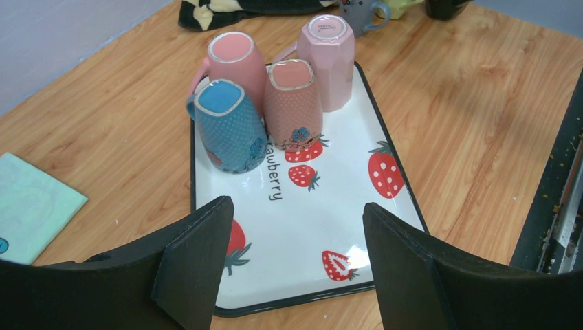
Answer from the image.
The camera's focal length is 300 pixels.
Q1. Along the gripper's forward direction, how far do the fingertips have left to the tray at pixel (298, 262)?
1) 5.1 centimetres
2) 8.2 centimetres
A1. 1) 5.1 centimetres

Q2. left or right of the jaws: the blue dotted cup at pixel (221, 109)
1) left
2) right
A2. 1) left

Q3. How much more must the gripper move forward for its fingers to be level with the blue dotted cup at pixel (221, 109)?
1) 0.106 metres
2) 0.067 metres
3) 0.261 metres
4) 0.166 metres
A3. 4) 0.166 metres

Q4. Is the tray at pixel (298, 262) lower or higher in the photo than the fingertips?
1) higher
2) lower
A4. 2) lower

